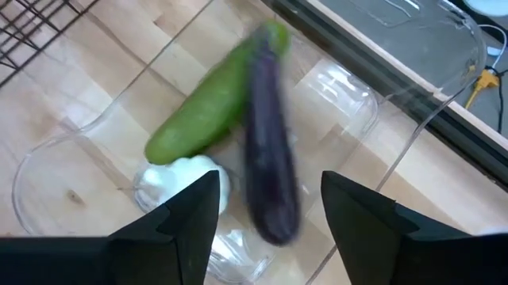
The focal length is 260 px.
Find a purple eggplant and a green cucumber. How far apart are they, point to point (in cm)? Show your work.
Purple eggplant: pixel (272, 192), depth ≈ 19.3 cm
Green cucumber: pixel (210, 110), depth ≈ 20.9 cm
Difference in the image plane ≈ 8.0 cm
Depth difference = 20.9 - 19.3 = 1.6 cm
Distance = √(difference in the image plane² + depth difference²) = √(8.0² + 1.6²) = 8.2 cm
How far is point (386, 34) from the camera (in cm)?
24.1
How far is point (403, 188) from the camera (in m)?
0.235
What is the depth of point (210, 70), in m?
0.263
